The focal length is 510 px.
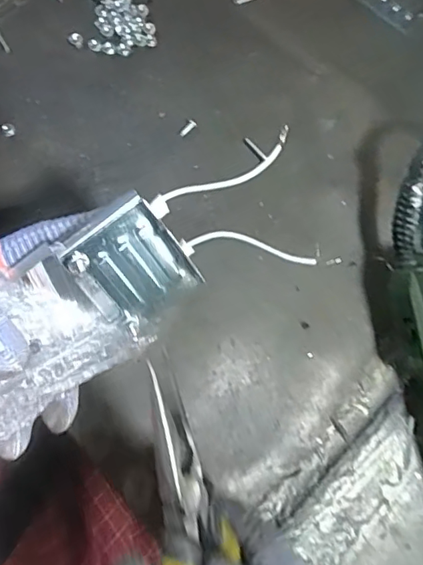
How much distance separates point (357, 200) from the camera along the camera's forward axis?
1.184 ft

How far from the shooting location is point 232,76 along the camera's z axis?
0.348 m

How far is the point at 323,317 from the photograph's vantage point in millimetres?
349

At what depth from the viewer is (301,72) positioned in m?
0.360

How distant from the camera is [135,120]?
33.7 centimetres

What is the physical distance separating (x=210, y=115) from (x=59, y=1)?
0.143 m

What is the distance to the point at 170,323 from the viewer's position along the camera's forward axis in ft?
1.079

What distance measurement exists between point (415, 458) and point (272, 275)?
0.432ft

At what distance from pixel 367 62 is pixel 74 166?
0.224m

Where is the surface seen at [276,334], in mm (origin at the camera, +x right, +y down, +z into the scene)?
(36, 27, 345)

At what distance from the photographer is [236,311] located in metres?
0.340

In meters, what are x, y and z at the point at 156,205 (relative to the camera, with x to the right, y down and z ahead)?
(-0.026, -0.037, 0.234)

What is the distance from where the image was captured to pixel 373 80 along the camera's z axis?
37.0 centimetres

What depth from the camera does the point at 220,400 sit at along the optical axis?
1.107ft

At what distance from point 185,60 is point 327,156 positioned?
11.9 cm

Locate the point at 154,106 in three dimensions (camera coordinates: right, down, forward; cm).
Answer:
(-4.1, -12.4, 33.8)

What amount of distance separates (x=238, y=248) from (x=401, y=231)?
9.7cm
